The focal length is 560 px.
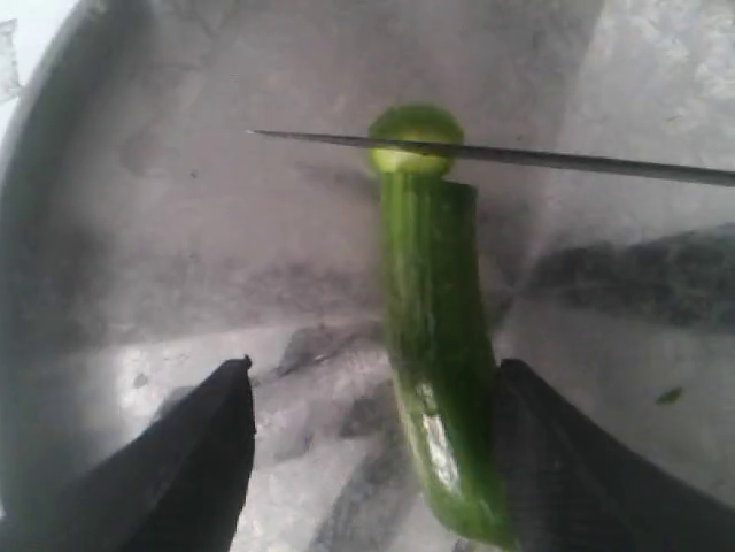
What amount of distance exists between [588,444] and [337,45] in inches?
4.59

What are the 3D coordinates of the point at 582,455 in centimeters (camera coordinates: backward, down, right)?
(-8.2, 2.9, 3.1)

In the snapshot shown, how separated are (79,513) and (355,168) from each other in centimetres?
10.4

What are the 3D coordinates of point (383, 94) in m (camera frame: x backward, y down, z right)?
(-0.153, -0.042, 0.005)

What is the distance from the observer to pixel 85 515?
66 millimetres

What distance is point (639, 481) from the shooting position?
2.90 inches

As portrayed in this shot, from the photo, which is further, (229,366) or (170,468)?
(229,366)

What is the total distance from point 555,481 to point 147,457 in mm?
62

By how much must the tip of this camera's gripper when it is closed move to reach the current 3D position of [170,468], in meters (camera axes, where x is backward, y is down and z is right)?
(0.039, -0.001, -0.029)

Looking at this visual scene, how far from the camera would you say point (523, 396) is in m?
0.101

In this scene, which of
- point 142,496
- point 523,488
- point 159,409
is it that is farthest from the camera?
point 159,409

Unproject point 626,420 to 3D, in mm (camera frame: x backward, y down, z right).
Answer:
(-151, 45, 69)

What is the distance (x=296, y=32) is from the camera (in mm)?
154

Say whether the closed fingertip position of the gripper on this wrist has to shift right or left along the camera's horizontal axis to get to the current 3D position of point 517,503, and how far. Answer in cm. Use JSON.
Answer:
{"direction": "right", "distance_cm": 2.7}

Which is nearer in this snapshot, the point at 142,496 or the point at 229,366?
the point at 142,496

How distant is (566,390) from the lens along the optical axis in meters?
0.152

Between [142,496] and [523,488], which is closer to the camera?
[142,496]

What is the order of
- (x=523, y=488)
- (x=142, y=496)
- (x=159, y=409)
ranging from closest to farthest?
(x=142, y=496), (x=523, y=488), (x=159, y=409)

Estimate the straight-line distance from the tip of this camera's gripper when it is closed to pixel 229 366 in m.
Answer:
0.031

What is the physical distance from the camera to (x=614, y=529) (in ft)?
0.231

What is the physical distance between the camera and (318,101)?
15.2 centimetres

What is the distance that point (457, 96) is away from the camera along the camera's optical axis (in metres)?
0.155

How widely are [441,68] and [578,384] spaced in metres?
0.093

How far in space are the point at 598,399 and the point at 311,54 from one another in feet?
0.394

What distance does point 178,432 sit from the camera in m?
0.087

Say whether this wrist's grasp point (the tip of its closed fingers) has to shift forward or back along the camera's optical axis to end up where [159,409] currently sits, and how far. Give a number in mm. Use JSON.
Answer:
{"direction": "forward", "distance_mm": 25}

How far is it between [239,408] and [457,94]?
98 millimetres
